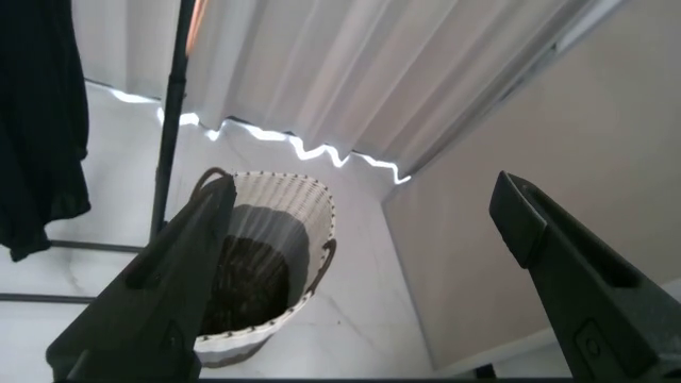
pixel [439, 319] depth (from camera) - 51.3 inches.
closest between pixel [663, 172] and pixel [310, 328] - Pixel [663, 172].
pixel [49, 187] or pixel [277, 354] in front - Pixel [49, 187].
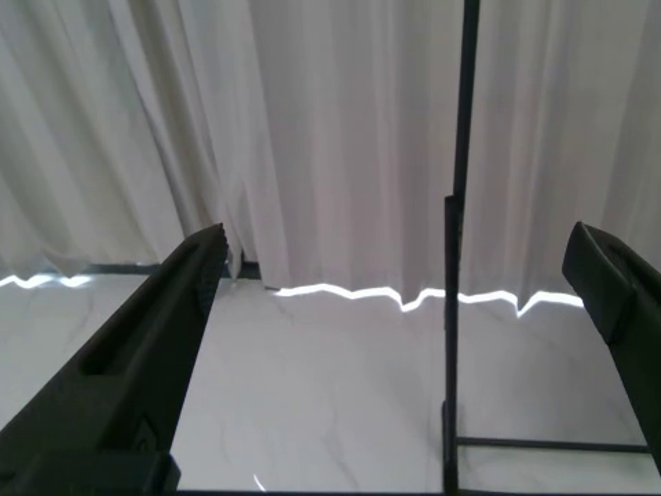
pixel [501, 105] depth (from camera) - 51.9 inches.
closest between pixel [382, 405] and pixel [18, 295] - Pixel [382, 405].
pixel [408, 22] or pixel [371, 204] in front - Pixel [408, 22].
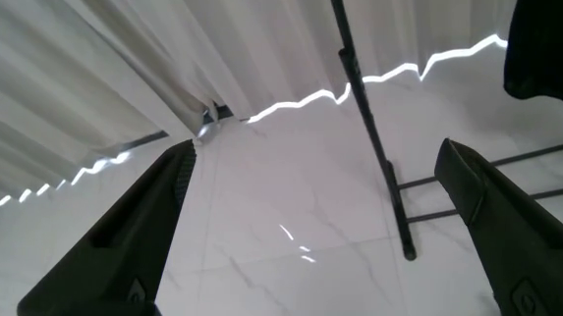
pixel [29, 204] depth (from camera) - 87.2 inches.
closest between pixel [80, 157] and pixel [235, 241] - Pixel [235, 241].
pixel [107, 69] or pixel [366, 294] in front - Pixel [366, 294].
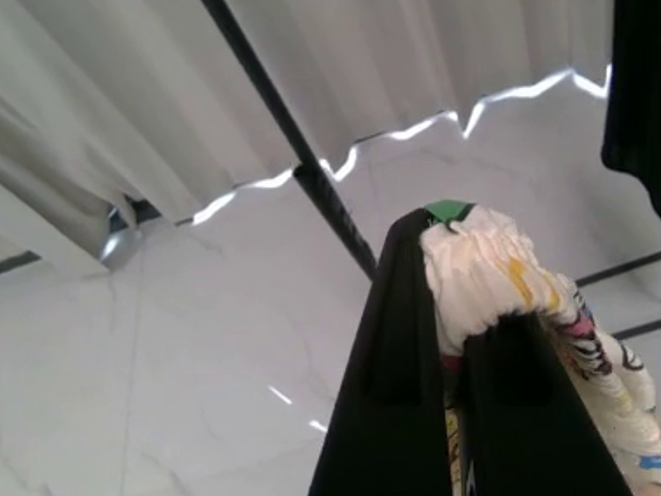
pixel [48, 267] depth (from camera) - 80.0 inches.
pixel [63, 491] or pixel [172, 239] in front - Pixel [63, 491].
